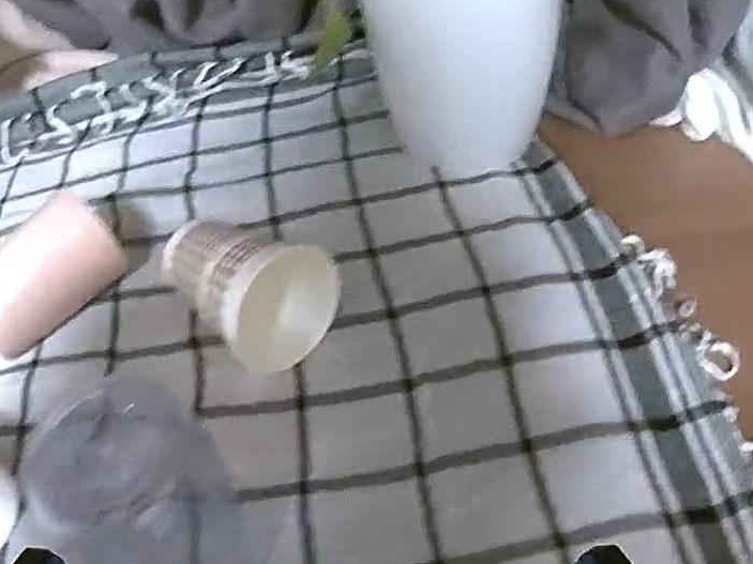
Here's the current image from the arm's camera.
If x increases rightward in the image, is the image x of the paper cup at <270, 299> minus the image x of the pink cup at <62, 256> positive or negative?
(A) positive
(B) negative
A

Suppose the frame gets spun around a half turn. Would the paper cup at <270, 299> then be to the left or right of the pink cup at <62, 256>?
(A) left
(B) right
A

